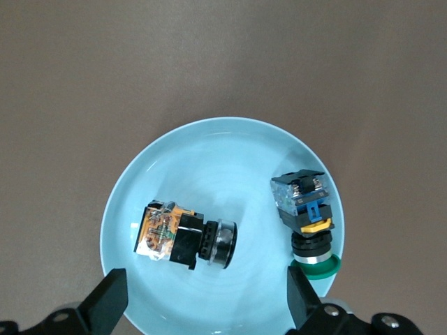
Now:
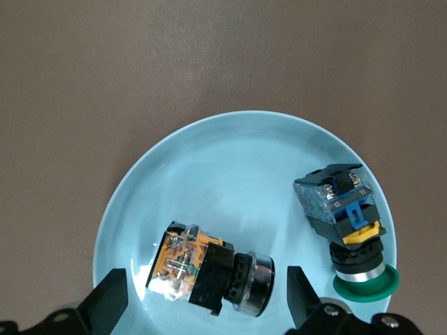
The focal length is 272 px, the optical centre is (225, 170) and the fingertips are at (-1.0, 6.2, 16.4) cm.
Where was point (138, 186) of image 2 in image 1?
[142, 168]
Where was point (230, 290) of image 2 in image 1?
[202, 249]
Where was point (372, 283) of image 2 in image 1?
[319, 266]
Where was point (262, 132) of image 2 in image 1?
[250, 135]
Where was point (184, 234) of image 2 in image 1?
[162, 208]
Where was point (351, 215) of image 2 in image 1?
[310, 211]
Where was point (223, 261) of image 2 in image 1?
[194, 227]
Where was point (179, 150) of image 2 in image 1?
[180, 142]
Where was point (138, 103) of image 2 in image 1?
[152, 98]
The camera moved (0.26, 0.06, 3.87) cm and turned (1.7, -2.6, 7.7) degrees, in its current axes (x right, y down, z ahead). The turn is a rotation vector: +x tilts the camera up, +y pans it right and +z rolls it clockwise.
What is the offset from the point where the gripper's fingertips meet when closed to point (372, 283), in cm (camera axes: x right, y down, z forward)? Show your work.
Match in image 1: (319, 266)
Lens distortion: small
With the camera's turn undone = (319, 266) rotated by (-1.7, 2.6, -7.7) degrees = (347, 262)
Disparity in x = 347 - 372 = -25 px
Pixels from centre = 347 - 225 = 122 px
Depth = (focal length * move right - pixels from centre * move ahead) / disparity = (272 * 0.26 - 122 * 3.87) / (-25) = (70.72 - 472.14) / (-25) = -401.42 / (-25) = 16.1 cm
Right of the camera ≈ 8.9 cm
Down from the camera ≈ 6.8 cm
From the fingertips = (right, down, depth) - fingertips = (8.9, 6.8, 16.1) - (-1.0, 6.2, 16.4) = (9.9, 0.6, -0.3) cm
Is that point where the fingertips would close? no
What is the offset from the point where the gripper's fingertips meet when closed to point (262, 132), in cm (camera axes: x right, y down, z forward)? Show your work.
Match in image 1: (250, 135)
Lens distortion: small
With the camera's turn undone = (250, 135) rotated by (-1.7, 2.6, -7.7) degrees = (258, 139)
Disparity in y = 139 - 132 = 7 px, too small to triangulate
Depth by eye ≈ 17.1 cm
Right of the camera = (x - centre x) * depth / focal length = (262 - 225) * 17.1 / 272 = 2.3 cm
Down from the camera = (y - centre y) * depth / focal length = (132 - 170) * 17.1 / 272 = -2.4 cm
From the fingertips = (right, down, depth) - fingertips = (2.3, -2.4, 17.1) - (-1.0, 6.2, 16.4) = (3.3, -8.6, 0.7) cm
Is that point where the fingertips would close? no
